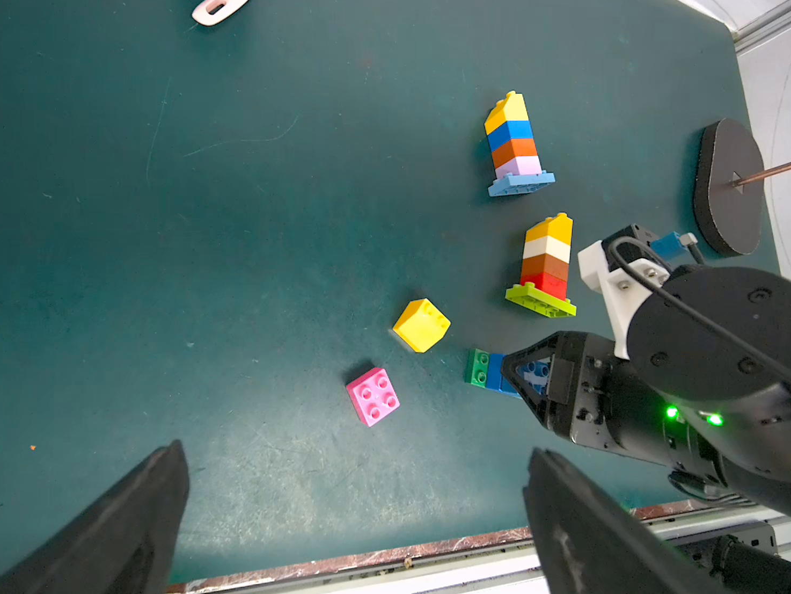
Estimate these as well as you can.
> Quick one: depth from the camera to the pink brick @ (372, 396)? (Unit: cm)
28.5 cm
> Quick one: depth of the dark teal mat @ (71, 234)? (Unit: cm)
25.5 cm
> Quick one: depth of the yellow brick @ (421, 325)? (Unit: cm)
30.5 cm
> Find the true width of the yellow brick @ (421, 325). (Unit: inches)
1.5 in
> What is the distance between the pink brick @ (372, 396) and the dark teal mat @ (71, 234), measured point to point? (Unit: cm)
24.5 cm
